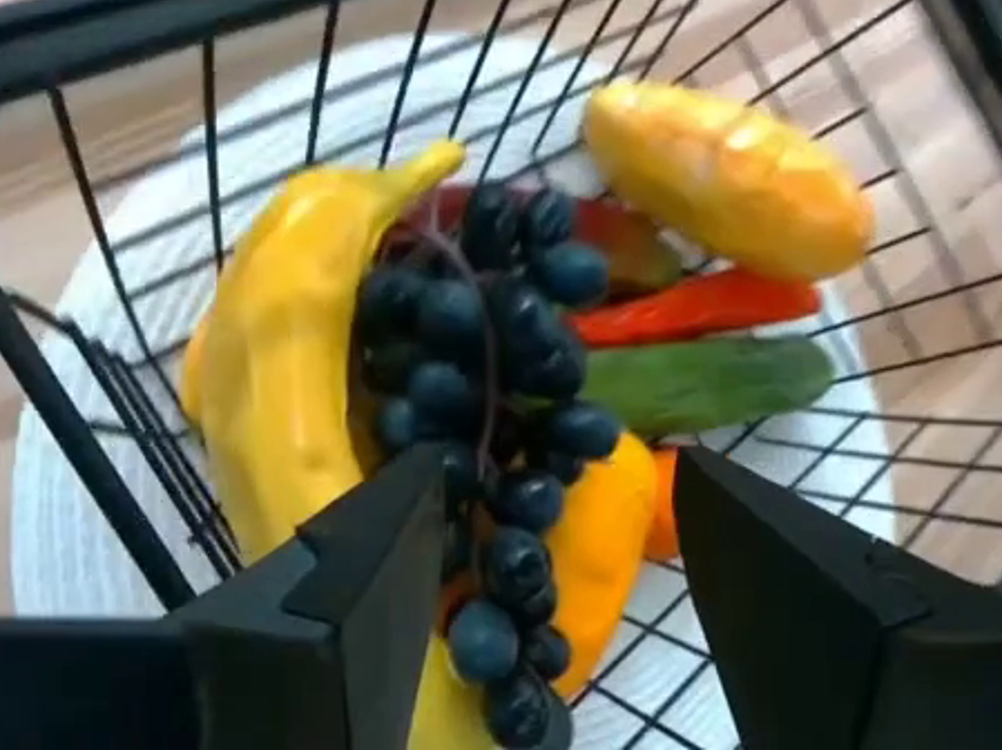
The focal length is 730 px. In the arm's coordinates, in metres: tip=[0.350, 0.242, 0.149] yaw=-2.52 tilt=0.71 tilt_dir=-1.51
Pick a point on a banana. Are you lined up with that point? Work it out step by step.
Banana: pixel (291, 327)
Where the gripper would land if it went straight down: (348, 509)
Error right in the image ≈ -0.034 m
Error up in the image ≈ 0.040 m
Image right, in the arm's axes = (cos(yaw), sin(yaw)) = (cos(-2.52), sin(-2.52)) = (-0.813, -0.582)
Image up, in the arm's axes = (-sin(yaw), cos(yaw)) = (0.582, -0.813)
Move = error right × image right + error up × image up = -0.034 × (-0.813, -0.582) + 0.040 × (0.582, -0.813) = (0.051, -0.013) m
New position = tip + move = (0.350, 0.242) + (0.051, -0.013) = (0.401, 0.229) m
Distance to move = √(0.051² + (-0.013)²) = 0.053 m
Lined up (within 0.02 m)? 0.053 ≥ 0.02, so no
